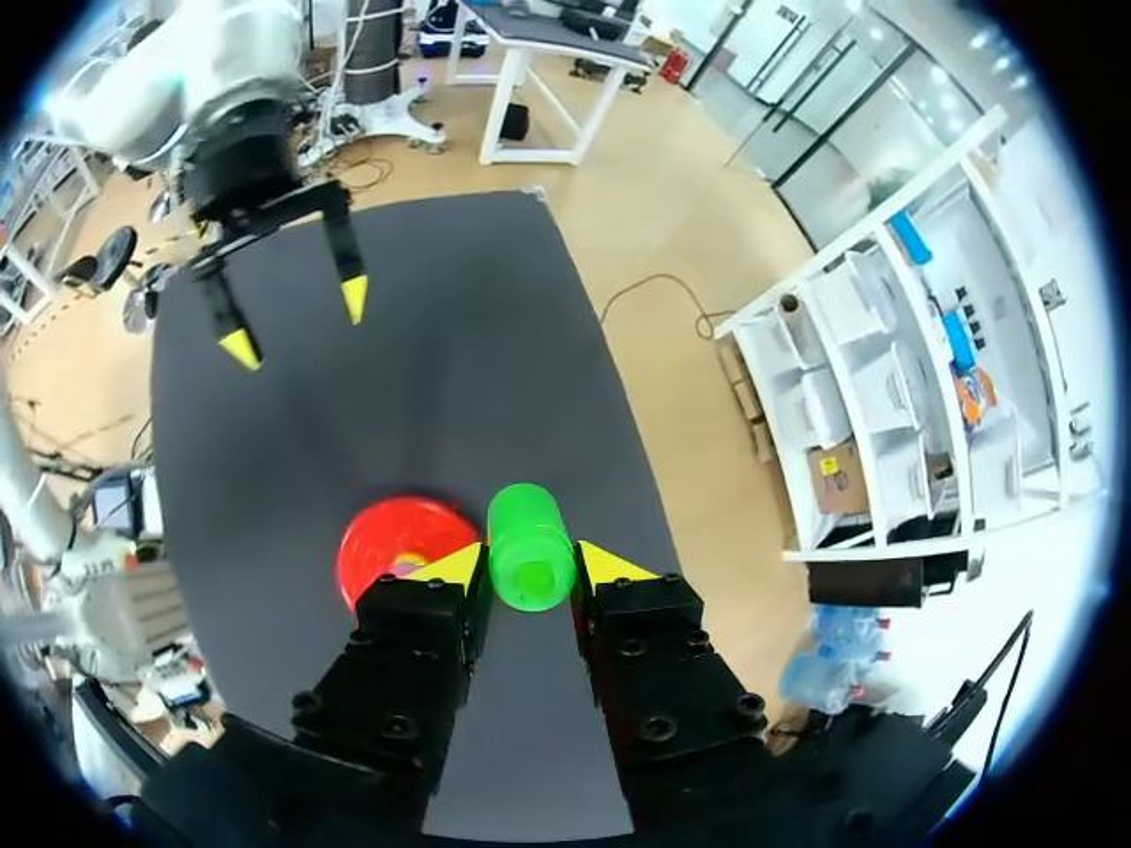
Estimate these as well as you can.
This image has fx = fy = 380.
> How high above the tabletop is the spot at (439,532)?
22 mm
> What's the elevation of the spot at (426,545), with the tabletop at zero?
23 mm
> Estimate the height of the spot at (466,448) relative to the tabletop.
0 mm
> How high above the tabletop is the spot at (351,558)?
22 mm
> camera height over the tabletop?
436 mm
